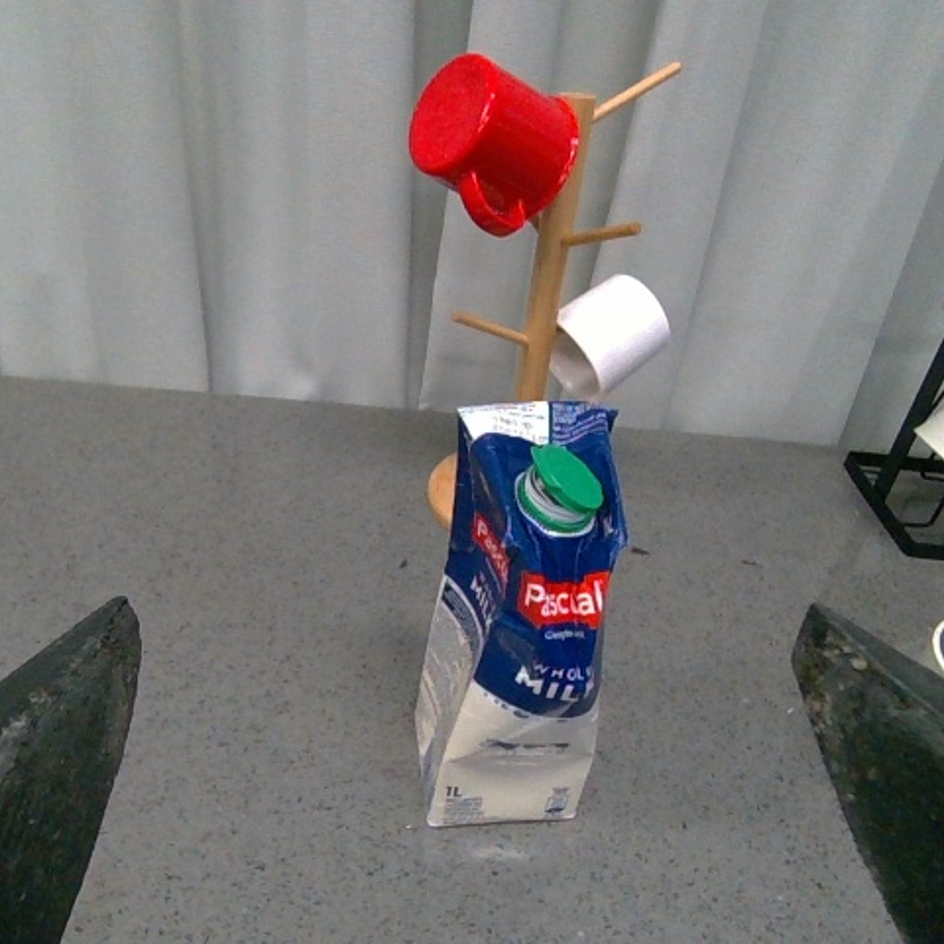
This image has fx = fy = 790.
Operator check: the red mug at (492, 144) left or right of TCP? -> right
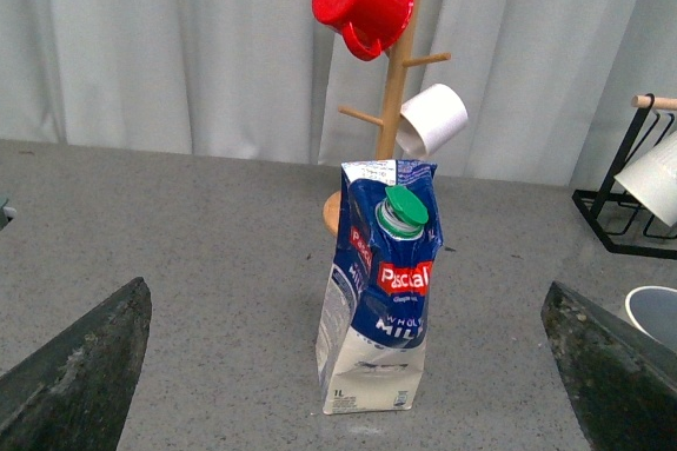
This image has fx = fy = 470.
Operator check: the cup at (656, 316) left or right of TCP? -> right
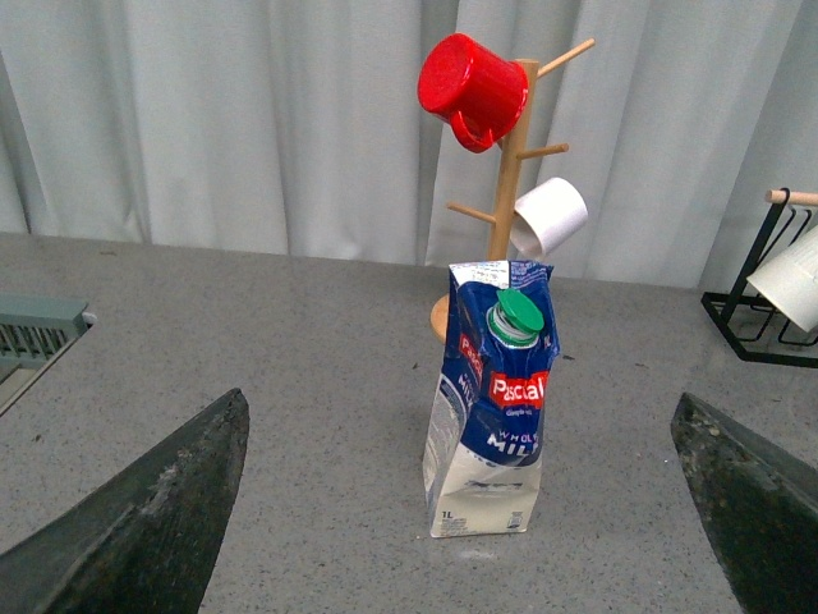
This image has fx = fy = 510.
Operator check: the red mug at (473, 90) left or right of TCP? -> right
